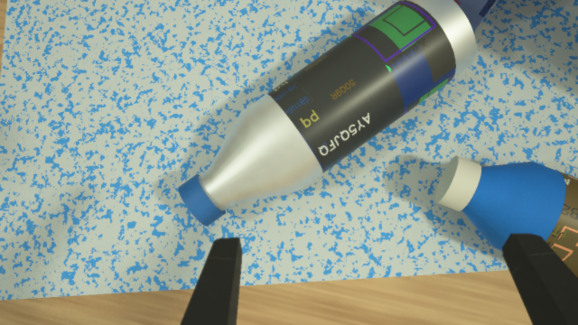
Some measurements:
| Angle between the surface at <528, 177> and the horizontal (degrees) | 40° |
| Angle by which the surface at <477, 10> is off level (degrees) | 90° |
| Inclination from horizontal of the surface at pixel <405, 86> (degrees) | 44° |
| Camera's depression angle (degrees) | 78° |
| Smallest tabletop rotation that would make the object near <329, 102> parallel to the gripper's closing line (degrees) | 35° |
